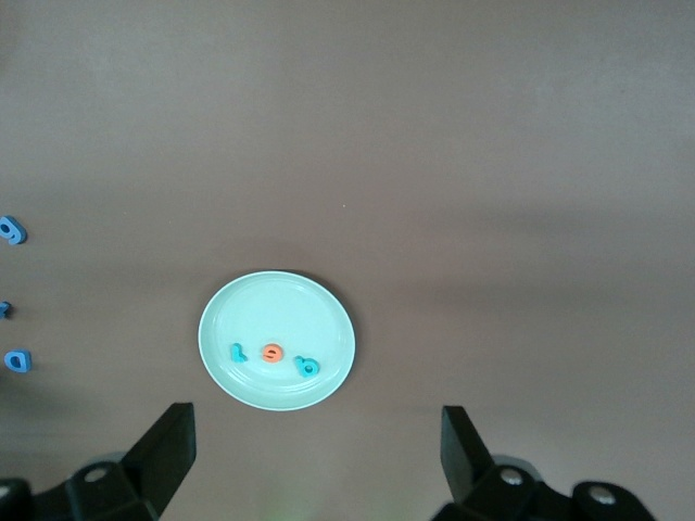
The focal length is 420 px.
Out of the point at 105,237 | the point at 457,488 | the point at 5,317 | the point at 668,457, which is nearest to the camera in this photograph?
the point at 457,488

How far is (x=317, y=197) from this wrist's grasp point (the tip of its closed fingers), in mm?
362

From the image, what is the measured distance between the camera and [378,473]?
624mm

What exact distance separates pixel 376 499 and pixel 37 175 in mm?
642

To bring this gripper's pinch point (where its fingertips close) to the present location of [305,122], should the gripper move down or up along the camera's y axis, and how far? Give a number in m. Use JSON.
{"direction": "up", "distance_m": 0.217}

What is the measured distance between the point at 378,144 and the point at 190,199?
23.2 centimetres

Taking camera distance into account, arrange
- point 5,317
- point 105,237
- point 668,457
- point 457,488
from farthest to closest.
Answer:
point 668,457
point 5,317
point 105,237
point 457,488

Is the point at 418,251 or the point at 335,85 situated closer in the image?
the point at 335,85

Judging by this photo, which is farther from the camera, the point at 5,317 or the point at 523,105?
the point at 5,317

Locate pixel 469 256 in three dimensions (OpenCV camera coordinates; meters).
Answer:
(0.147, -0.007, 0.515)

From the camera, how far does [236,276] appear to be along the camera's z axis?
0.53m

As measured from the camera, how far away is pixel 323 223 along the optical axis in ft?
1.66

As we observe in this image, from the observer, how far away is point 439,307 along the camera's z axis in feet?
1.76

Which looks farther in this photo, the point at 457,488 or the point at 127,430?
the point at 127,430

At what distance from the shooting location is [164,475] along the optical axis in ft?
0.41

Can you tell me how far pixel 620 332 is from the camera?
0.54 meters

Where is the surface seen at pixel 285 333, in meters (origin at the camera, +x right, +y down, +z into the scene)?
(-0.085, 0.094, 0.549)

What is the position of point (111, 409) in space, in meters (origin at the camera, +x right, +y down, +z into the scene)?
(-0.344, 0.213, 0.601)

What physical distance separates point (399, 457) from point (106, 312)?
0.46 m

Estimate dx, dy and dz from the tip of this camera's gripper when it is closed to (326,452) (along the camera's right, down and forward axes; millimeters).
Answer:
(-24, 220, 451)

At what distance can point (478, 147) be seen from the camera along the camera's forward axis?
47.5 centimetres

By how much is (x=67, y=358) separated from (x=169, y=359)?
144 millimetres

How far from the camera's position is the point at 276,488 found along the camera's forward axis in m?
0.64

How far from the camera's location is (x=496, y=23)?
1.431ft

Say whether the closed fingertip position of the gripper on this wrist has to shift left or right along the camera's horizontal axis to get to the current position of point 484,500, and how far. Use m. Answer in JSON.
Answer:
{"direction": "right", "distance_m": 0.041}

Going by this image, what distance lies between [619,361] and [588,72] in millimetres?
367

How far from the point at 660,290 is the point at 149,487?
602 mm
